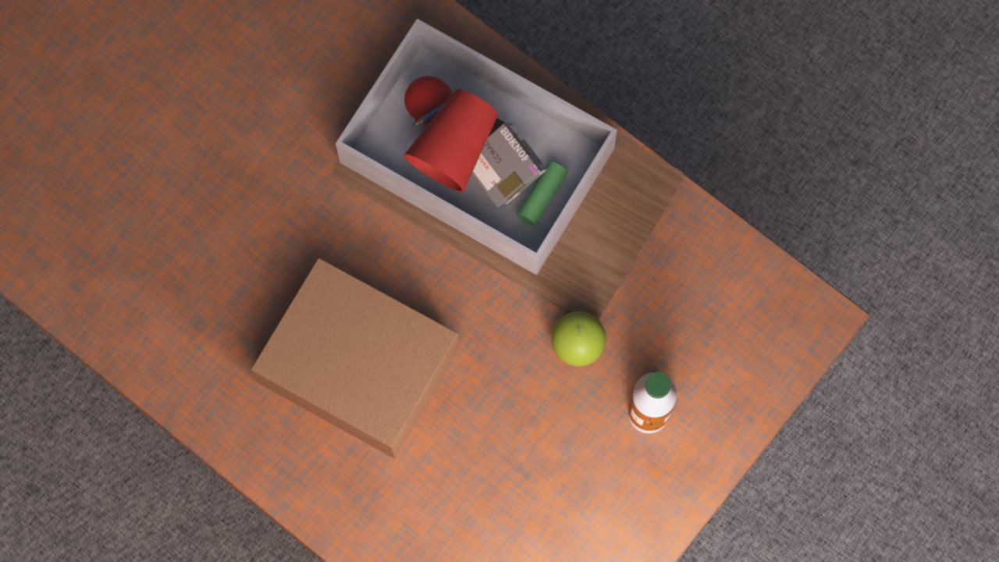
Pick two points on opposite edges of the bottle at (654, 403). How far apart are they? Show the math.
Real size ≈ 5.0 cm
Opposite edges: (632, 395), (671, 409)
Size in the image = √((671 − 632)² + (409 − 395)²) = 41 px
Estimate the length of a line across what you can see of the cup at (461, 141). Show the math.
Real size ≈ 7.3 cm
Opposite edges: (430, 122), (480, 153)
Size in the image = √((480 − 430)² + (153 − 122)²) = 59 px
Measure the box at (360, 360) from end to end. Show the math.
Real size ≈ 20.8 cm
Opposite edges: (283, 317), (429, 398)
Size in the image = √((429 − 283)² + (398 − 317)²) = 167 px
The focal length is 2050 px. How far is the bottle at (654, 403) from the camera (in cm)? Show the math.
Depth = focal length × real size ÷ size in the image = 2050 × 5.0 ÷ 41 = 250.0 cm
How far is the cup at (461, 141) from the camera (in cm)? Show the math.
Depth = focal length × real size ÷ size in the image = 2050 × 7.3 ÷ 59 = 253.6 cm
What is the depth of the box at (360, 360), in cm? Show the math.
Depth = focal length × real size ÷ size in the image = 2050 × 20.8 ÷ 167 = 255.3 cm
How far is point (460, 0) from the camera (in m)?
3.41
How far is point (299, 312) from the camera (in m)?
2.56
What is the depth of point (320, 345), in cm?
254.9
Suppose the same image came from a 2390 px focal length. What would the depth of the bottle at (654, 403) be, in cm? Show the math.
Depth = focal length × real size ÷ size in the image = 2390 × 5.0 ÷ 41 = 291.5 cm
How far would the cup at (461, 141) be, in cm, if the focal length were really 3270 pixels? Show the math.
Depth = focal length × real size ÷ size in the image = 3270 × 7.3 ÷ 59 = 404.6 cm
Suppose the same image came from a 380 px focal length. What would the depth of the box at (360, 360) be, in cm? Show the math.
Depth = focal length × real size ÷ size in the image = 380 × 20.8 ÷ 167 = 47.3 cm
